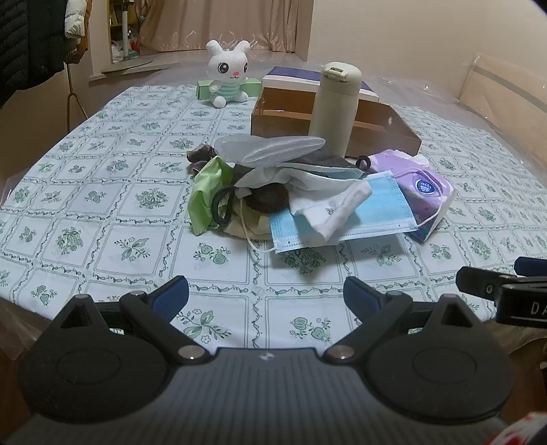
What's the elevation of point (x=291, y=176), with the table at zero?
0.068 metres
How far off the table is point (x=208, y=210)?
0.027 metres
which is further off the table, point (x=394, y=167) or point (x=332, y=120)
Point (x=332, y=120)
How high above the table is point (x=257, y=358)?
0.161 metres
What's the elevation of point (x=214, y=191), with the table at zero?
0.048 metres
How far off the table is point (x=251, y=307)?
0.000 metres
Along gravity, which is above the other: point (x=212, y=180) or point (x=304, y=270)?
Point (x=212, y=180)
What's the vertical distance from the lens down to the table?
0.225 metres
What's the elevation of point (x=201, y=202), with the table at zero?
0.039 metres
